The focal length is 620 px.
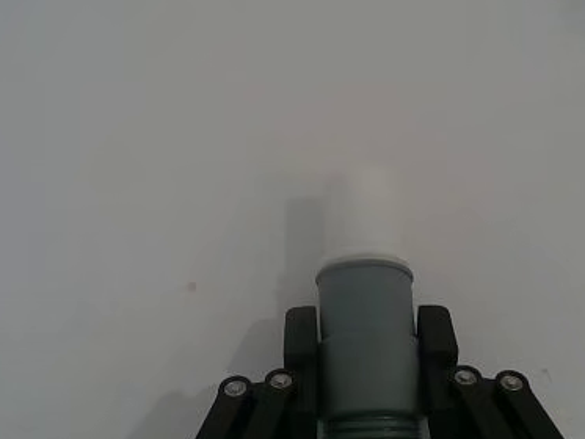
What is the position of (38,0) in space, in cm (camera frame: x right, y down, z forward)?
(-8.3, -7.1, 21.4)

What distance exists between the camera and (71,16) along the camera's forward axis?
0.210m

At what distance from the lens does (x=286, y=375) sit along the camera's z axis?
0.143m

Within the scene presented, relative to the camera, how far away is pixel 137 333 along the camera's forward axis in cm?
16.9

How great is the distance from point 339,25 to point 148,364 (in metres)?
0.123

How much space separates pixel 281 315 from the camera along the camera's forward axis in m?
0.171

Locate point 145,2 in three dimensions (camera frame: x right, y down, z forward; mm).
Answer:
(-48, -71, 212)

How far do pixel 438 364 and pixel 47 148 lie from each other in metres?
0.128

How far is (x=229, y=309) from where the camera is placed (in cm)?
17.2

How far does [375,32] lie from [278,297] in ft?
0.311

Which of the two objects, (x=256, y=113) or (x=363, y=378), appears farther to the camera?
(x=256, y=113)

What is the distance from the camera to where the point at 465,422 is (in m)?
0.133

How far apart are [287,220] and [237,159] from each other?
0.025 meters

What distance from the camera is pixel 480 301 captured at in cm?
16.4

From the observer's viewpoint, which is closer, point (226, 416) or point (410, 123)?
point (226, 416)

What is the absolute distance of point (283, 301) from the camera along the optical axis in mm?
173

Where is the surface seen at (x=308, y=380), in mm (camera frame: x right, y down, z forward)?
(4, 37, 141)

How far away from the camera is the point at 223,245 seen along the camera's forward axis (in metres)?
0.179

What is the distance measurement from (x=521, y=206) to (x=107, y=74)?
13.3cm

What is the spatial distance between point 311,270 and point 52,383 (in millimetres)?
75

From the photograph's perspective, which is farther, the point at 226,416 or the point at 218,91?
the point at 218,91
